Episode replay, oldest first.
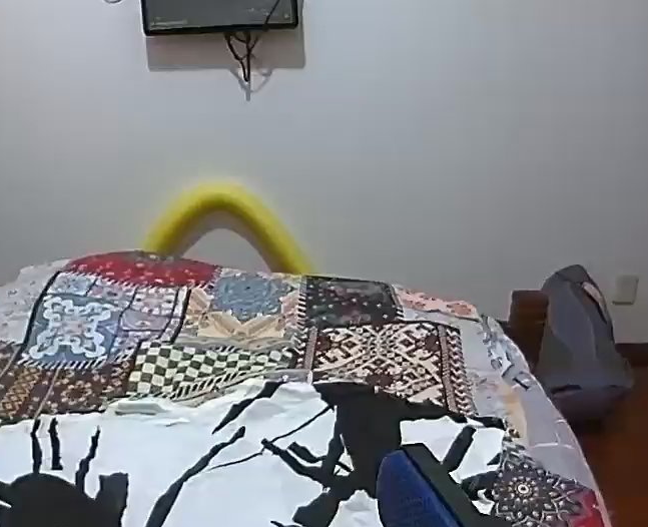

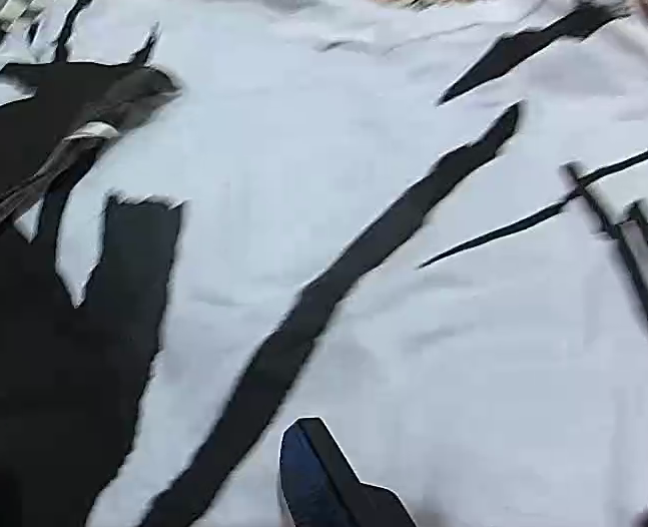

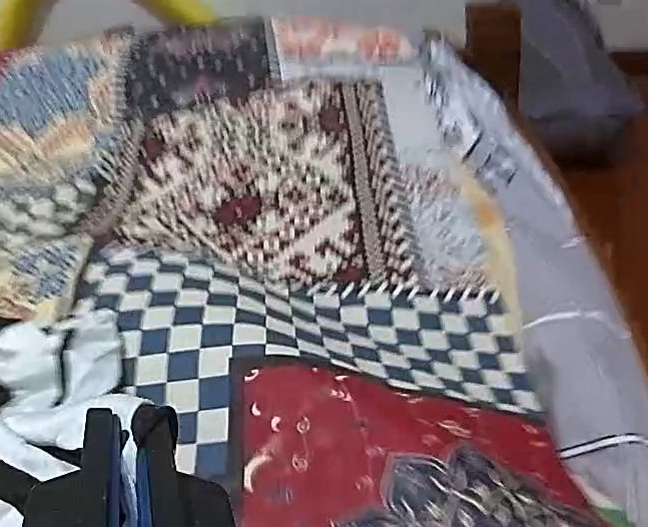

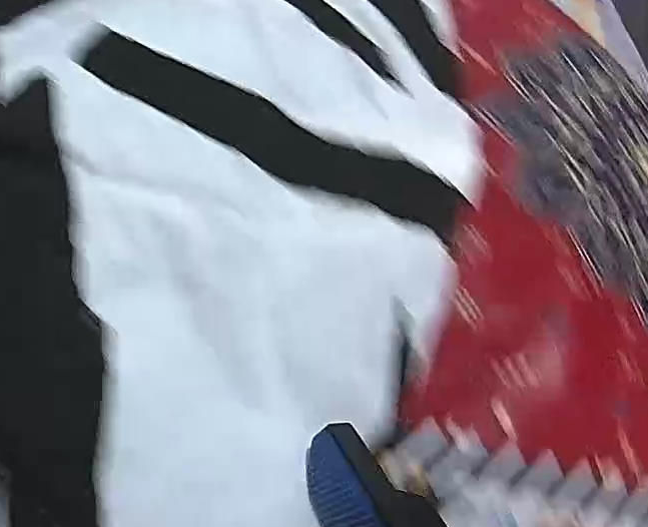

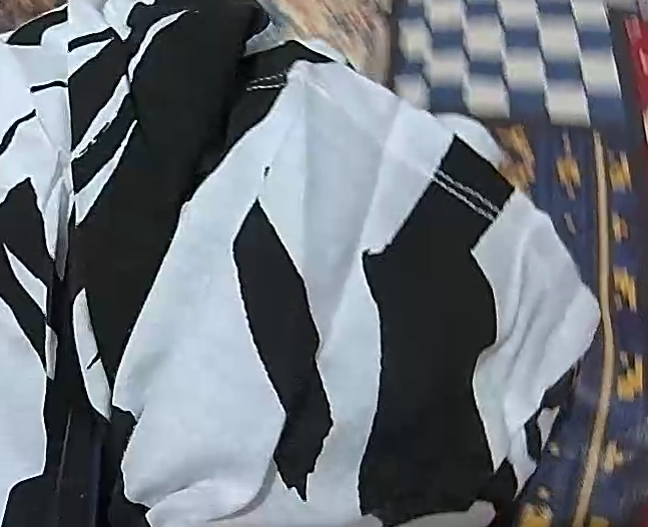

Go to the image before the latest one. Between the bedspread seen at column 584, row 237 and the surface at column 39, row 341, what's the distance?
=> That's roughly 0.15 metres.
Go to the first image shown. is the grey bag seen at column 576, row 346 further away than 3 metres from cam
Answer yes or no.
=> No
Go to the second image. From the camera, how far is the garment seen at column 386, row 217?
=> 0.17 metres from the camera.
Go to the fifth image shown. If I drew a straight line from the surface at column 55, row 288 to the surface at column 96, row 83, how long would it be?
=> About 0.05 metres, straight-line.
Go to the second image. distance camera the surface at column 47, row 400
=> Estimated at 0.14 metres.
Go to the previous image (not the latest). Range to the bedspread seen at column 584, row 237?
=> It's about 0.17 metres away.
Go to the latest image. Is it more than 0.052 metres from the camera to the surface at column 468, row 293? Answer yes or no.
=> Yes
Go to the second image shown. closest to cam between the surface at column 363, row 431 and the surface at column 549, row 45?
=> That would be the surface at column 363, row 431.
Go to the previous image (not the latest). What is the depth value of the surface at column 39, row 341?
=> 0.10 metres or so.
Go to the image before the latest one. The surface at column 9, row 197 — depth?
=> Estimated at 0.11 metres.
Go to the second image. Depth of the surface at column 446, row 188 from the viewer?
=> It's 0.18 metres away.
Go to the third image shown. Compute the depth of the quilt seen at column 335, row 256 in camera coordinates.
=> 0.40 metres, roughly.
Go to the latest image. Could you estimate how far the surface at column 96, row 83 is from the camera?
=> Its depth is about 0.14 metres.
